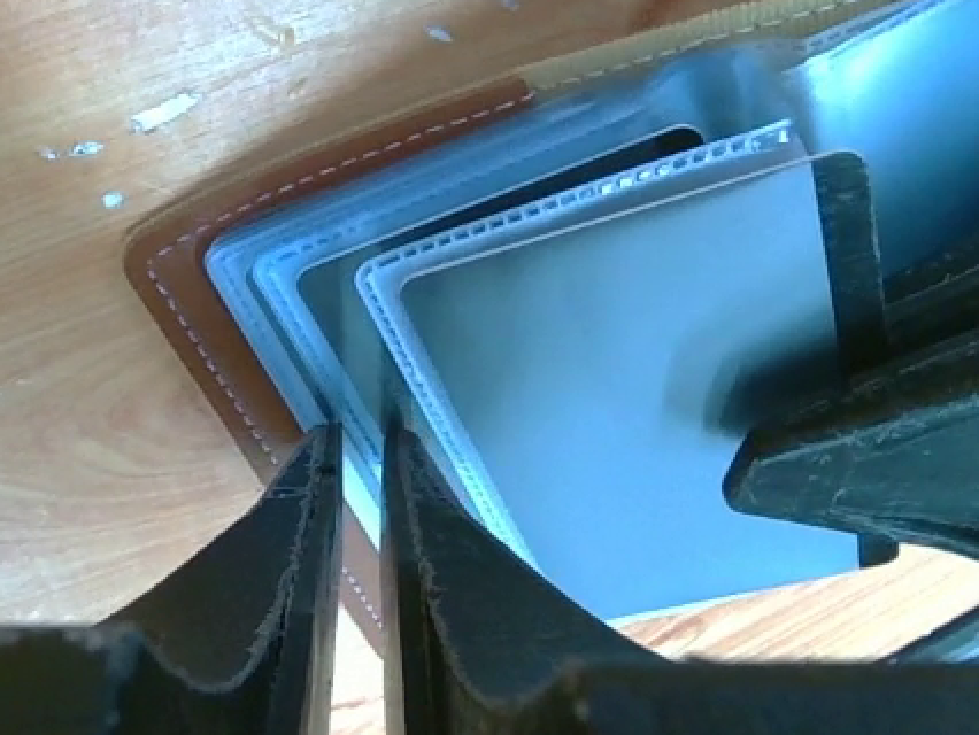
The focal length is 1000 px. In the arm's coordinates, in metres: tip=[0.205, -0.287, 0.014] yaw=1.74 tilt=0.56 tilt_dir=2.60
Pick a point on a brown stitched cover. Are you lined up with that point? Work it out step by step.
Brown stitched cover: at (182, 295)
Going straight down, the gripper lands at: (334, 413)
Gap right in the image ≈ -0.024 m
Gap up in the image ≈ 0.026 m
Image right, in the arm's axes = (cos(yaw), sin(yaw)) = (cos(1.74), sin(1.74)) = (-0.168, 0.986)
Image up, in the arm's axes = (-sin(yaw), cos(yaw)) = (-0.986, -0.168)
Move = gap right * image right + gap up * image up = -0.024 * (-0.168, 0.986) + 0.026 * (-0.986, -0.168) = (-0.022, -0.028) m
Target = tip + move = (0.205, -0.287) + (-0.022, -0.028) = (0.183, -0.315) m
Length of the move = sqrt((-0.022)^2 + (-0.028)^2) = 0.036 m
Lined up (within 0.02 m)? 0.036 >= 0.02, so no
